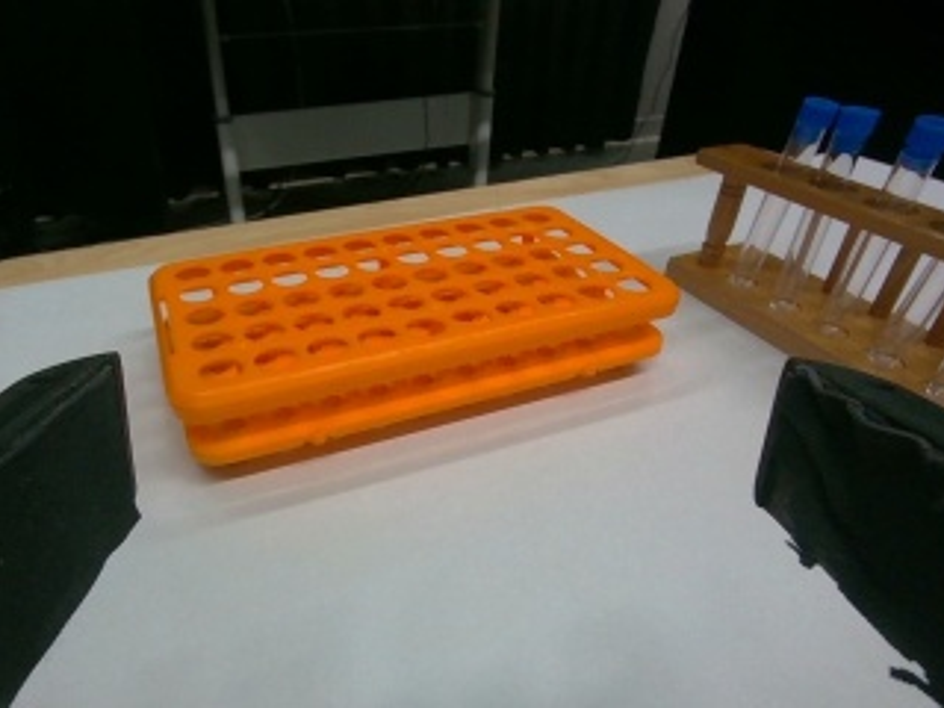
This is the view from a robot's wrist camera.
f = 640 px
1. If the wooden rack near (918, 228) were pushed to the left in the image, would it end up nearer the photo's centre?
yes
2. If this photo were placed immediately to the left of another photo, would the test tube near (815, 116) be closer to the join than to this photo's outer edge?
yes
